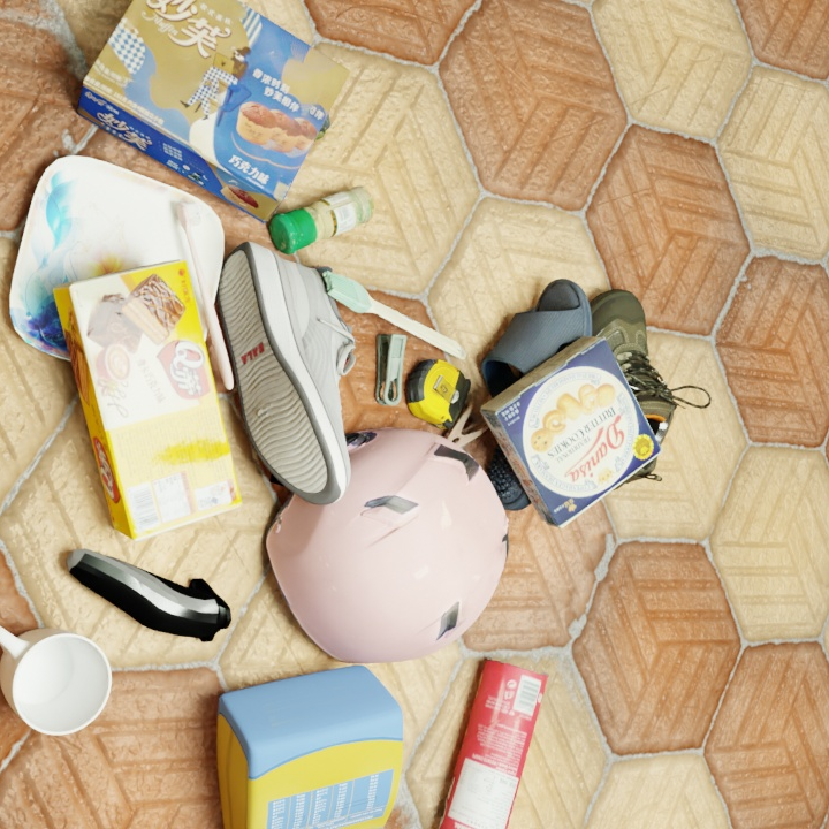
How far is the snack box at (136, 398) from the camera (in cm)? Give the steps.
Edges: (116, 272), (180, 526)
Actual size parallel to the image plane ≈ 23.3 cm
Size in the image = √((180 - 116)² + (526 - 272)²) = 262 px
Focal length ≈ 1060 px
Depth = focal length · actual size / size in the image = 1060 · 23.3 / 262 = 94.3 cm
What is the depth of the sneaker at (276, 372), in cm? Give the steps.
Edges: (266, 248), (323, 505)
Actual size parallel to the image plane ≈ 25.1 cm
Size in the image = √((323 - 266)² + (505 - 248)²) = 263 px
Depth = focal length · actual size / size in the image = 1060 · 25.1 / 263 = 101.2 cm
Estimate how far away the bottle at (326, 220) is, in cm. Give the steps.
Edges: (270, 239), (371, 202)
Actual size parallel to the image plane ≈ 10.9 cm
Size in the image = √((371 - 270)² + (239 - 202)²) = 108 px
Depth = focal length · actual size / size in the image = 1060 · 10.9 / 108 = 107.0 cm
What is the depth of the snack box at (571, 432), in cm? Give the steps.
Edges: (512, 470), (633, 393)
Actual size parallel to the image plane ≈ 14.8 cm
Size in the image = √((633 - 512)² + (470 - 393)²) = 143 px
Depth = focal length · actual size / size in the image = 1060 · 14.8 / 143 = 109.7 cm
